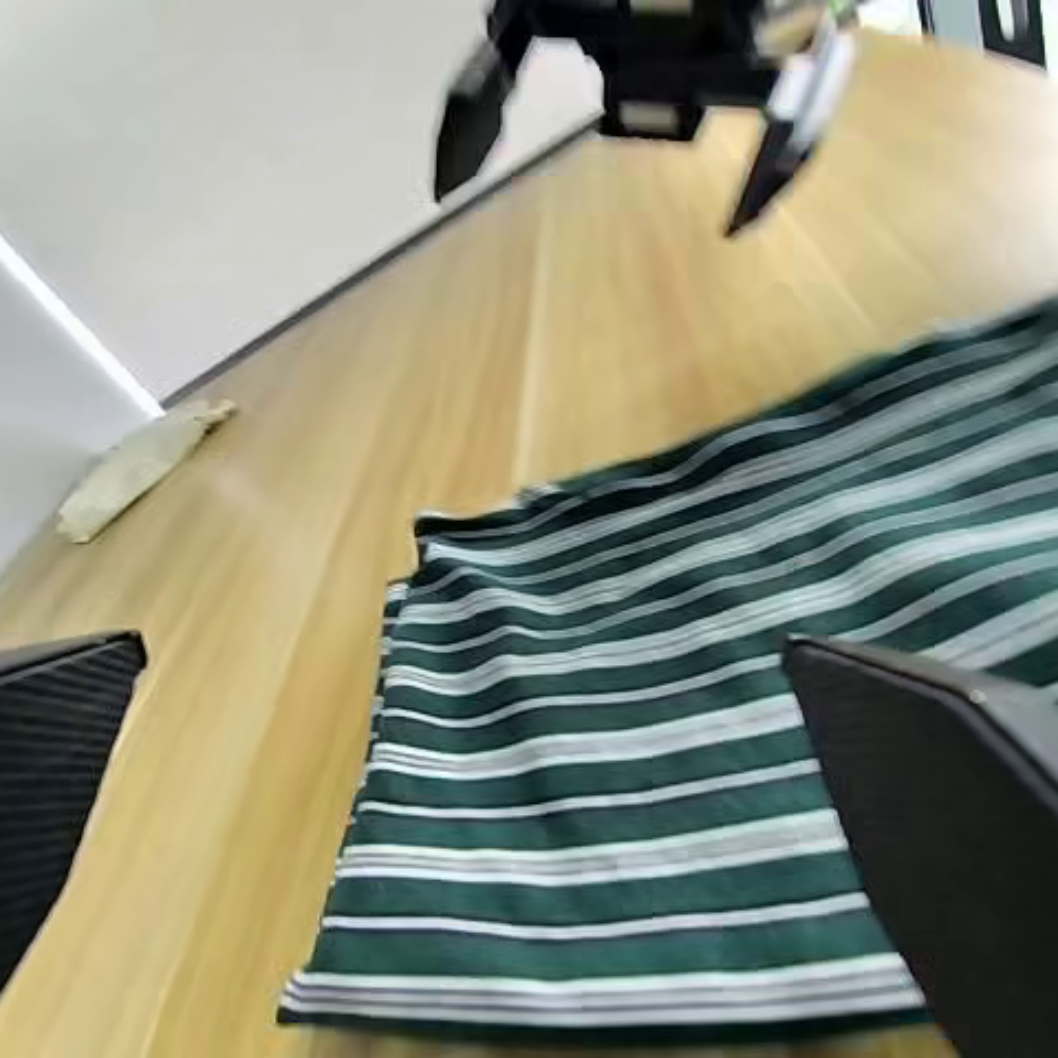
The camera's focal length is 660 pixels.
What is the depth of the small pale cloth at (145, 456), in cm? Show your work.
Physical size ≈ 20.7 cm
Edges: (59, 531), (208, 403)
Size in the image = √((208 - 59)² + (531 - 403)²) = 196 px
Depth = focal length · physical size / size in the image = 660 · 20.7 / 196 = 69.7 cm
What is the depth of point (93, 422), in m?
0.921
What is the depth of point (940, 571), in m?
0.188
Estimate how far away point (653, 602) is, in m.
0.237
